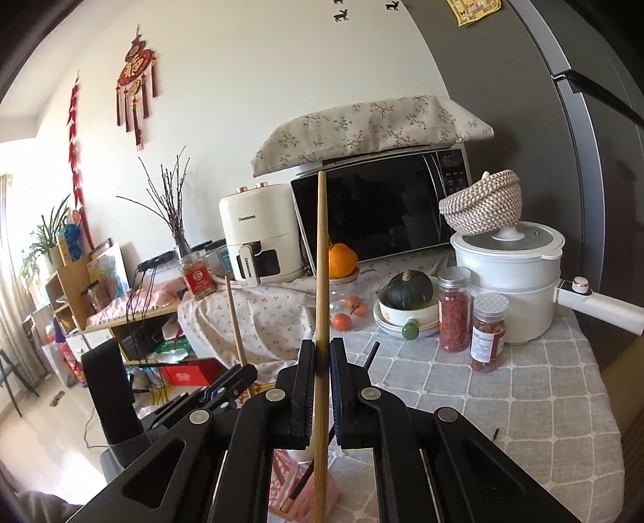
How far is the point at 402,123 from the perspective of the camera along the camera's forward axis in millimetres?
469

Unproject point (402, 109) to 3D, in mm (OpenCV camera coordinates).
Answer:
(183, -404, 453)

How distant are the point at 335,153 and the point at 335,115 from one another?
9.8 cm

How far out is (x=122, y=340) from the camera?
0.868m

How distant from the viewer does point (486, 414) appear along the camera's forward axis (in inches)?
10.00

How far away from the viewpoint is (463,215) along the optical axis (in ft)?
1.227

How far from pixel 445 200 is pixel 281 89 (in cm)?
76.0

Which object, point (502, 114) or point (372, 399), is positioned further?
point (502, 114)

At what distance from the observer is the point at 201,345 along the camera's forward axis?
739 mm

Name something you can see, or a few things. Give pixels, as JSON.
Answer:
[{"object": "table", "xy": [543, 402]}]

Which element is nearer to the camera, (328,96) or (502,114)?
(502,114)

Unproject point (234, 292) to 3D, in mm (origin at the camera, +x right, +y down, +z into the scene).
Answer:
(-275, 29, 725)

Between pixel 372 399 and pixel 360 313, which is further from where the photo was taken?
pixel 360 313

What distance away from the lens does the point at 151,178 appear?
2.834ft

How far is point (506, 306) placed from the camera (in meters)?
0.281

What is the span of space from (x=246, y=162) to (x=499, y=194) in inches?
33.36

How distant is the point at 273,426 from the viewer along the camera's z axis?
6.3 cm

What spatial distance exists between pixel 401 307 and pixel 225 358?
56.5 cm
